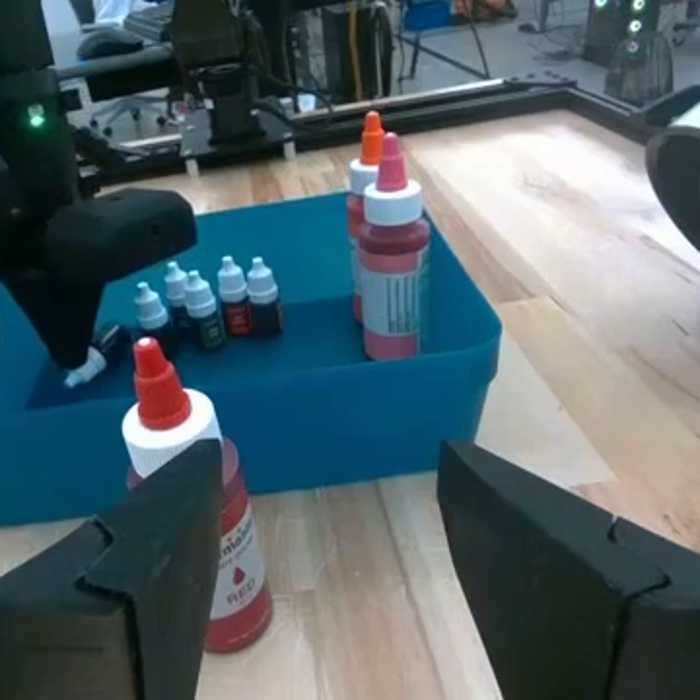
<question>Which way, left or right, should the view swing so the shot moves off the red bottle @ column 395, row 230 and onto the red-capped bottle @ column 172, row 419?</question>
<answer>Left</answer>
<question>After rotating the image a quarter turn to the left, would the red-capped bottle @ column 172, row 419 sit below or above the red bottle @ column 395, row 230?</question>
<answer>Below</answer>
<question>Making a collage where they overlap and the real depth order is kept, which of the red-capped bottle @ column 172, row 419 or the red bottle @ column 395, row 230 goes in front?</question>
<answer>The red-capped bottle</answer>
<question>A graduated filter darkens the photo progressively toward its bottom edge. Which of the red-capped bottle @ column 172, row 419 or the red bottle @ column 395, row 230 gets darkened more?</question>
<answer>The red-capped bottle</answer>
